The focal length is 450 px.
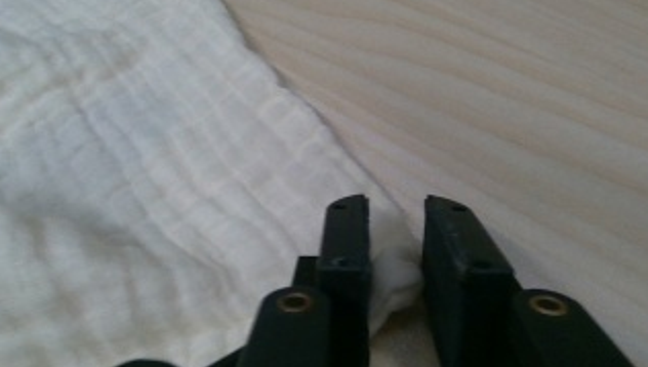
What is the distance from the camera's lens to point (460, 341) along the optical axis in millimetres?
70

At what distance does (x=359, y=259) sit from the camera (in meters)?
0.074

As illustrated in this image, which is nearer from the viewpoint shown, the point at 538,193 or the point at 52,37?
the point at 538,193

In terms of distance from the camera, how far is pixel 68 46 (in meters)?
0.159

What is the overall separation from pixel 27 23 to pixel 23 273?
0.381ft

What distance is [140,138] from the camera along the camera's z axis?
12.9 cm

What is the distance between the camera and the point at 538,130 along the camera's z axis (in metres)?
0.128

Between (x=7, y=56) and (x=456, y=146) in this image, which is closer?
(x=456, y=146)

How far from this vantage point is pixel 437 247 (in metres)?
0.082

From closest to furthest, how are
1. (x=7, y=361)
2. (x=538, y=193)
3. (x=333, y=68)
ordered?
(x=7, y=361) < (x=538, y=193) < (x=333, y=68)

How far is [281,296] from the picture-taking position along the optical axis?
2.73 inches

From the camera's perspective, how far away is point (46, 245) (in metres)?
0.103

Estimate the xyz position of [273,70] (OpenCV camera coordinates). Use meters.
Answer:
(-0.016, -0.037, 0.149)

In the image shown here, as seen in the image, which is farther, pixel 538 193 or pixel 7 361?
pixel 538 193

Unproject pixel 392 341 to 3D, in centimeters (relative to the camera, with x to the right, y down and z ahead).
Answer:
(1.5, 3.5, 9.6)

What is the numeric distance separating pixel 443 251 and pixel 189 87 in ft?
0.324

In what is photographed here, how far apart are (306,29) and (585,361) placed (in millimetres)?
134

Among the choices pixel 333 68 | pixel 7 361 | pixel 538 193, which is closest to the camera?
pixel 7 361

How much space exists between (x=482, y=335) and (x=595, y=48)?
0.381ft

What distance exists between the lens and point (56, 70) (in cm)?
15.0

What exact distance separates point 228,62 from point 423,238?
93mm

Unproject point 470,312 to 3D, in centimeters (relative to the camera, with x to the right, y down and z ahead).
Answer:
(2.3, 2.1, 6.9)
